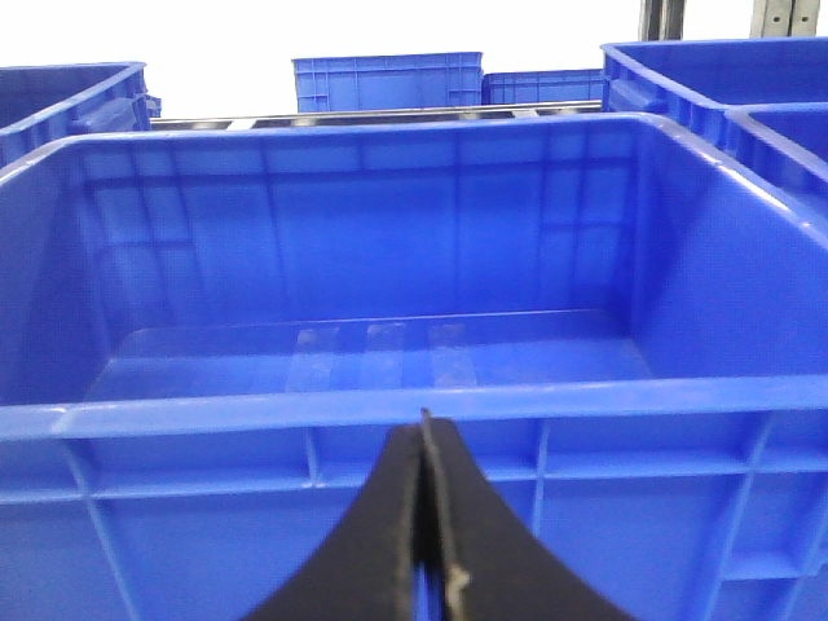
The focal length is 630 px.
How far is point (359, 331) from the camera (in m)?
0.488
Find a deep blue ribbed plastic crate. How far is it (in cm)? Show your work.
Pixel: (412, 80)
Endpoints: (297, 86), (482, 78)
Span in pixels = √((482 - 297)² + (86 - 78)²) = 185 px
Real span ≈ 35.2 cm
Depth = focal length × real span / span in pixels = 630 × 35.2 / 185 = 119.9 cm
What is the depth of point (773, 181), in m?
0.375
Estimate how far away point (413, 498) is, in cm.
8.7
